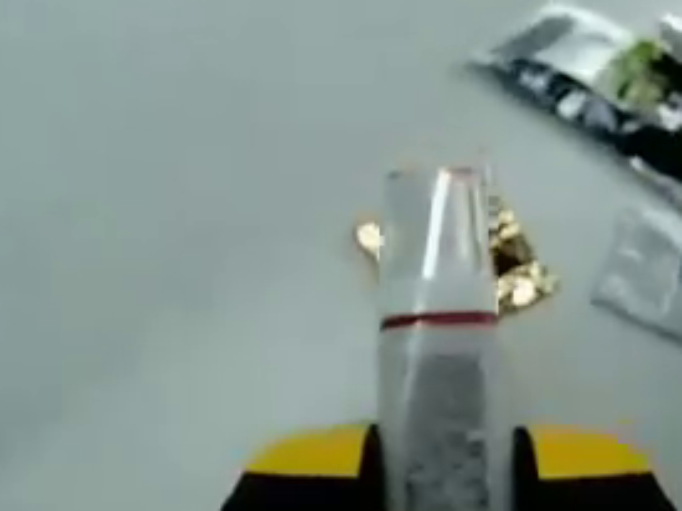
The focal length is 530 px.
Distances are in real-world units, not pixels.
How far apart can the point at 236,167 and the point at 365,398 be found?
0.121 metres

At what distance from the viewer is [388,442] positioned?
106mm

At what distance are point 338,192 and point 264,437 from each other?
0.357 feet

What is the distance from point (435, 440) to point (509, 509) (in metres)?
0.021

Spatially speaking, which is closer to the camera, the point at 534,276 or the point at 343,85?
the point at 534,276

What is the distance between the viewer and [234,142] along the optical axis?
248 mm

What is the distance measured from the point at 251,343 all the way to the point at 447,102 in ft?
0.508

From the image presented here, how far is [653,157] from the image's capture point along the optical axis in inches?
9.04

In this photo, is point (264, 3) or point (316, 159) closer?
point (316, 159)

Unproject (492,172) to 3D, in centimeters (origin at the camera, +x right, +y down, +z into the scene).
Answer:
(6.9, -3.8, 23.2)

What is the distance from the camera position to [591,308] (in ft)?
0.633

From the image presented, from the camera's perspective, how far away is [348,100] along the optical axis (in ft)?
0.855

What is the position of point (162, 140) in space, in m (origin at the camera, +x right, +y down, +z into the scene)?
(-0.091, -0.055, 0.250)

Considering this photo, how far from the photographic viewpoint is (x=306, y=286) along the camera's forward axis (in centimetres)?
20.5

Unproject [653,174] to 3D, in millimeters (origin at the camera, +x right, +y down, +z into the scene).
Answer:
(152, -38, 223)

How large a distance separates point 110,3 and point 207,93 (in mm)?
150

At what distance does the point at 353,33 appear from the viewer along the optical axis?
292 millimetres

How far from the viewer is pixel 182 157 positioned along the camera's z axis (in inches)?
9.58

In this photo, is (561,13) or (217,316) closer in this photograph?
(217,316)

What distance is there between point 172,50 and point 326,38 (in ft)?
0.311

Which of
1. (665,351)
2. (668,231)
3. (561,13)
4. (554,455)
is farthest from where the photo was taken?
(561,13)

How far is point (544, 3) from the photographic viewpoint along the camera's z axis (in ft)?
1.025

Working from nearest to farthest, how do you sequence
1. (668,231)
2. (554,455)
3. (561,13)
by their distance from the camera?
(554,455)
(668,231)
(561,13)
